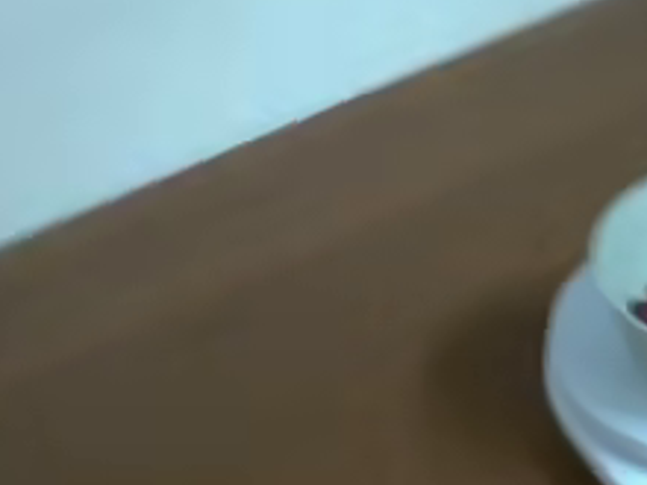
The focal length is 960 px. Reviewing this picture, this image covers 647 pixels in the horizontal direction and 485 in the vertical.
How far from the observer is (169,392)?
50.5 cm

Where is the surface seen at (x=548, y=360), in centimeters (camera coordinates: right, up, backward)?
(10.1, -5.3, -42.6)

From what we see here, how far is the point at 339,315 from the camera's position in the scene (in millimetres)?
520

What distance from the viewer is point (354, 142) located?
0.662 m

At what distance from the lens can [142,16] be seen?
62.6 cm

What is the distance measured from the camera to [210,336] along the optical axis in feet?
1.748

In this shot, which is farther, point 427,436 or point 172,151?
point 172,151

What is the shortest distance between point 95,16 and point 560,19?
35.0cm

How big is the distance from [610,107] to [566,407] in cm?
28.2

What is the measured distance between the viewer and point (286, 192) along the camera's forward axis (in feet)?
2.070

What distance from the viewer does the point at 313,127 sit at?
2.266 ft

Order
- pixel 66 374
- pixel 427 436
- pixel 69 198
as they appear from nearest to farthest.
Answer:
pixel 427 436 → pixel 66 374 → pixel 69 198

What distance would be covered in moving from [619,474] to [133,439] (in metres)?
0.240

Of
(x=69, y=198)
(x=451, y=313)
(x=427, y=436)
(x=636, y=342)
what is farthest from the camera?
(x=69, y=198)

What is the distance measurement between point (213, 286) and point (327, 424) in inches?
5.65

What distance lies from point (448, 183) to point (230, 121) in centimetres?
17.6

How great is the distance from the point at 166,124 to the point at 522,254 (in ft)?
0.906

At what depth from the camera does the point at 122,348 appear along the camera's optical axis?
0.542 meters

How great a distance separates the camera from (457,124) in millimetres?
648

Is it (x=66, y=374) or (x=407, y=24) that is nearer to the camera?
(x=66, y=374)

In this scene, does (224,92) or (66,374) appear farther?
(224,92)

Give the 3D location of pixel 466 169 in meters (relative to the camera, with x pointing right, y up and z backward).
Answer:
(0.090, 0.046, -0.603)

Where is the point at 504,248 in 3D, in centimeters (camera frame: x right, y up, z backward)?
(10.1, -0.3, -53.2)
